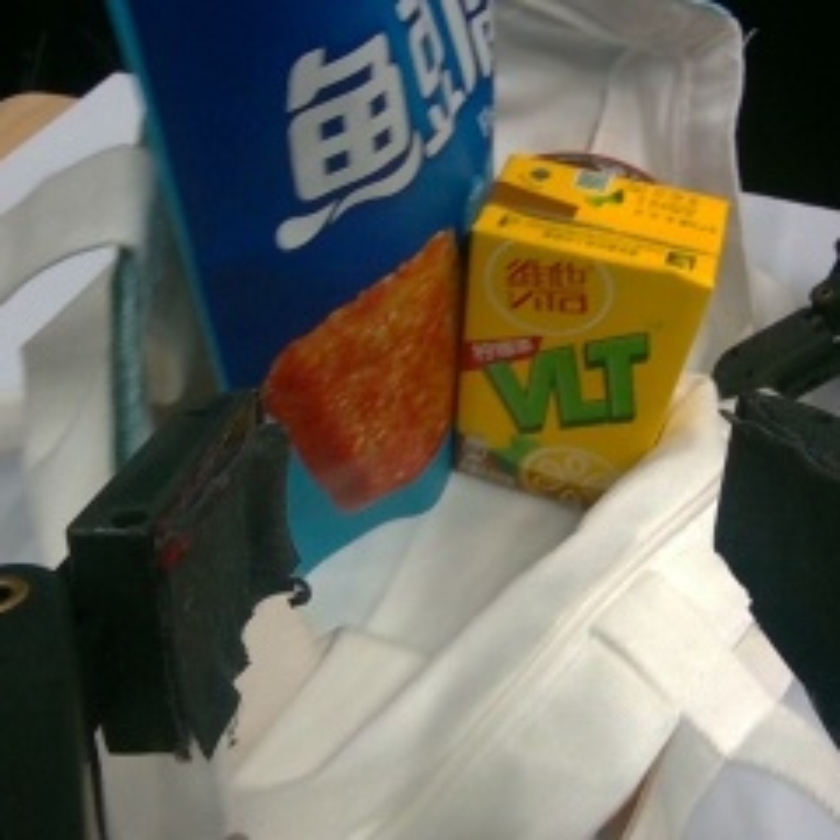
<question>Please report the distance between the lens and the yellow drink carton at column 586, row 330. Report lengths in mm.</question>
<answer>211 mm</answer>
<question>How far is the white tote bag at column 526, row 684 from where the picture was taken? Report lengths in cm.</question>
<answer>16.5 cm</answer>
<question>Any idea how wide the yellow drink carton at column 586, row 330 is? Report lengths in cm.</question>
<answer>6.2 cm</answer>
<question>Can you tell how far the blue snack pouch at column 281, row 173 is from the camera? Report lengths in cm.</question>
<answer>14.9 cm</answer>
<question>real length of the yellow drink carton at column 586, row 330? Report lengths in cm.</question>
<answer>11.1 cm</answer>
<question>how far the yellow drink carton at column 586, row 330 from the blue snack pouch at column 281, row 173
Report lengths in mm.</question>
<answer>99 mm</answer>
